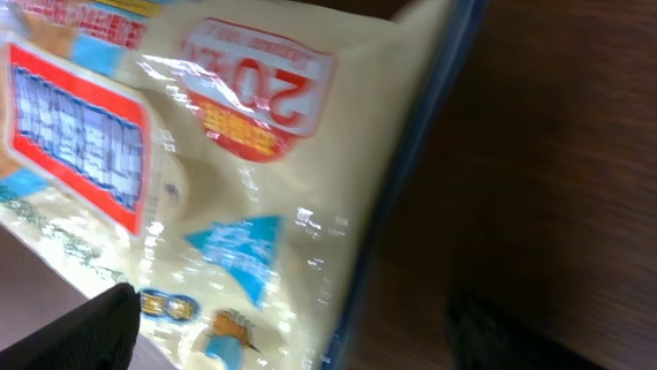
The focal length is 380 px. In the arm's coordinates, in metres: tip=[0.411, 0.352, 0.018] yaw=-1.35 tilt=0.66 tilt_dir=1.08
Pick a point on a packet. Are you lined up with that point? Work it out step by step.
Packet: pixel (168, 116)
Spot straight below the gripper: (292, 304)
Error right in the picture ≈ -0.031 m
Error up in the picture ≈ 0.048 m
Picture right, in the arm's axes = (cos(yaw), sin(yaw)) = (cos(-1.35), sin(-1.35)) = (0.219, -0.976)
Picture up, in the arm's axes = (-sin(yaw), cos(yaw)) = (0.976, 0.219)
Move = error right × picture right + error up × picture up = -0.031 × (0.219, -0.976) + 0.048 × (0.976, 0.219) = (0.040, 0.041) m
New position = tip + move = (0.411, 0.352) + (0.040, 0.041) = (0.451, 0.393) m
Length of the move = √(0.040² + 0.041²) = 0.057 m
Lined up (within 0.02 m)? 0.057 ≥ 0.02, so no
